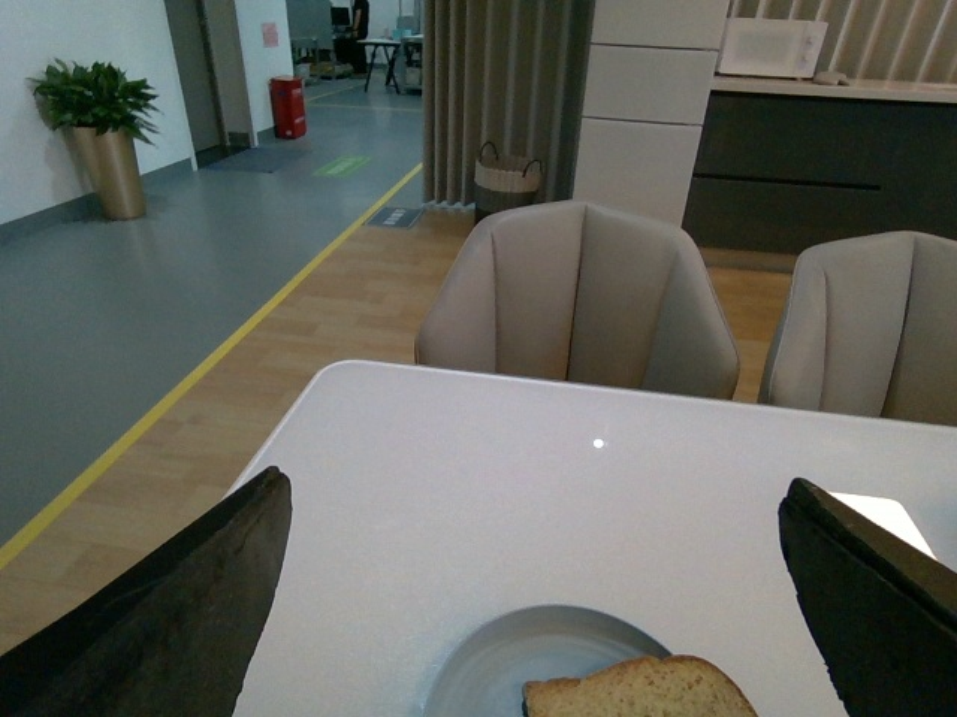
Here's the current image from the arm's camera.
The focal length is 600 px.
Input: Considering only down and up in the image, which one backs the gripper off from the bread located at (679, 686)?
A. down
B. up
Output: B
Input: Is the straight-line distance from the robot's fingertips to the plate located at (543, 641) more than 160 mm?
A. No
B. Yes
Output: B
Input: Is the gripper positioned left of the bread located at (679, 686)?
A. No
B. Yes
Output: B
Input: i'm wondering: would 320 mm forward leave the fingertips short of the bread located at (679, 686)?
A. No
B. Yes
Output: A
